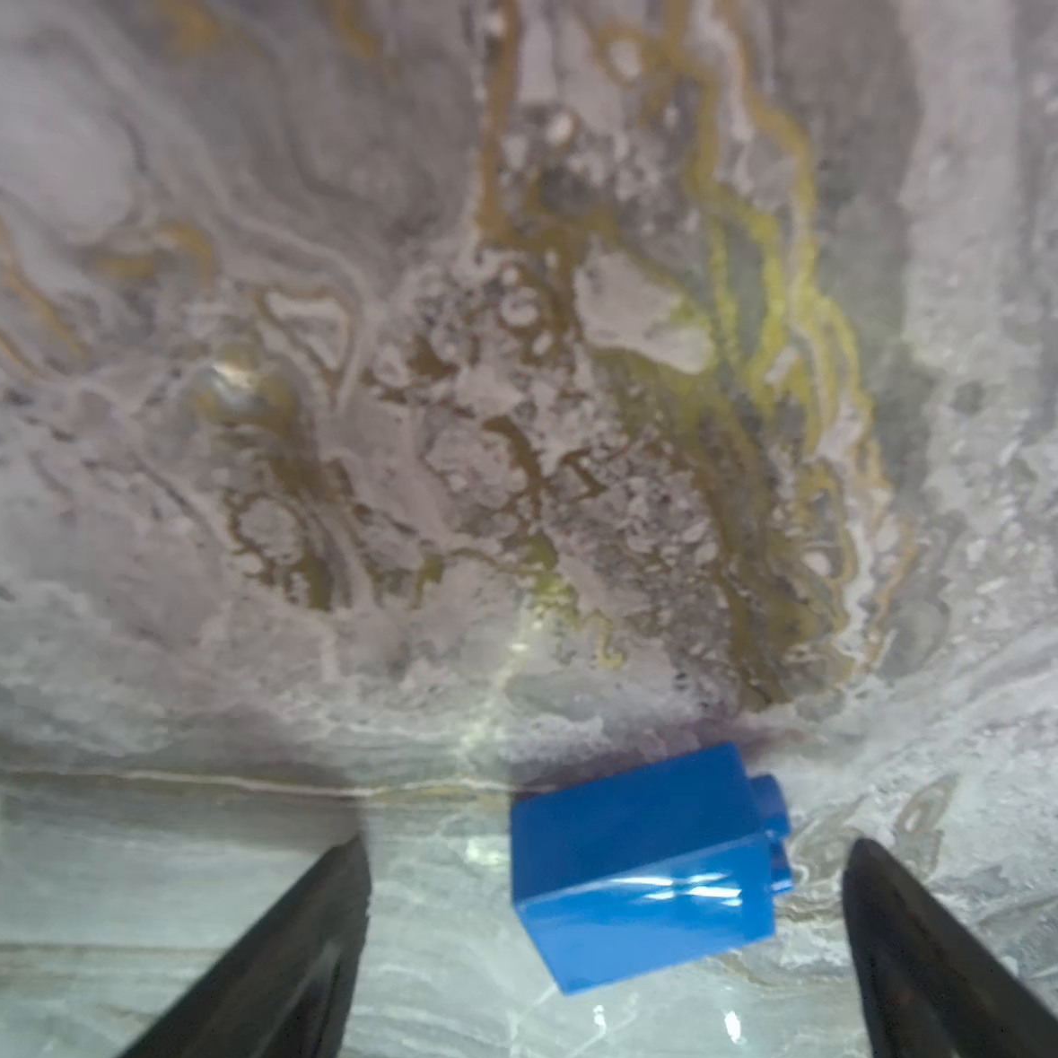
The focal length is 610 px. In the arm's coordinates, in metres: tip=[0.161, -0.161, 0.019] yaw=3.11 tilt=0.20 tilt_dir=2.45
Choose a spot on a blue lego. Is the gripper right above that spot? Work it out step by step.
Blue lego: at (651, 869)
Spot straight below the gripper: (601, 878)
Error right in the image ≈ 0.007 m
Error up in the image ≈ 0.007 m
Image right, in the arm's axes = (cos(yaw), sin(yaw)) = (cos(3.11), sin(3.11)) = (-1.000, 0.032)
Image up, in the arm's axes = (-sin(yaw), cos(yaw)) = (-0.032, -1.000)
Move = error right * image right + error up * image up = 0.007 * (-1.000, 0.032) + 0.007 * (-0.032, -1.000) = (-0.007, -0.007) m
Target = tip + move = (0.161, -0.161) + (-0.007, -0.007) = (0.154, -0.168) m
Distance to move = sqrt((-0.007)^2 + (-0.007)^2) = 0.010 m
Lined up (within 0.02 m)? 0.010 < 0.02, so yes
